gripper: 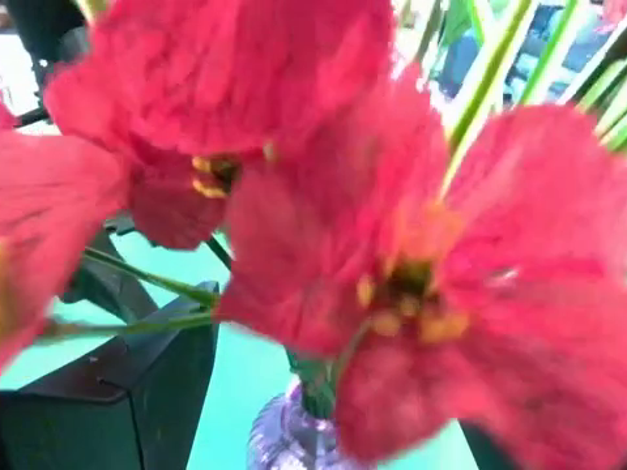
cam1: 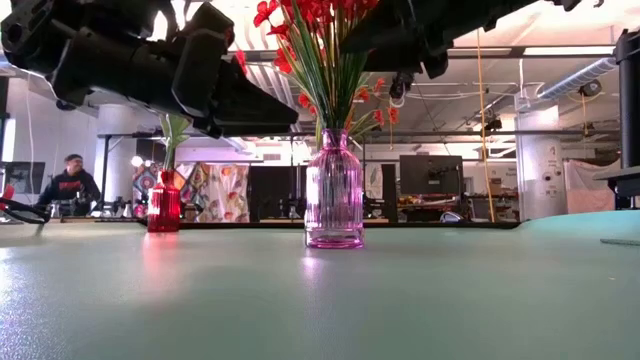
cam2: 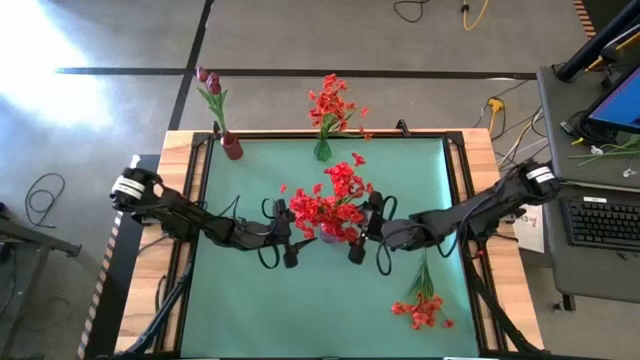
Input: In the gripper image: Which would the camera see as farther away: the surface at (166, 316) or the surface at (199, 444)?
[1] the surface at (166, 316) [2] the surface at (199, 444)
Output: 2
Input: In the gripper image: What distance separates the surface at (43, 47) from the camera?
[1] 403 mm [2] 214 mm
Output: 2
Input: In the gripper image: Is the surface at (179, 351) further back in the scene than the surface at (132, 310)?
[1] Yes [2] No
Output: 2
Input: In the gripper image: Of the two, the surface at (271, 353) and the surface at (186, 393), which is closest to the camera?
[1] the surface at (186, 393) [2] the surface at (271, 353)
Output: 1
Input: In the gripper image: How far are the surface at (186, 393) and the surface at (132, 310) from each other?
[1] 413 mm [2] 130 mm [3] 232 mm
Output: 2
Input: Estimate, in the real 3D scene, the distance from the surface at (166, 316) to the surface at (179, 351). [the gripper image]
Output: 10 mm
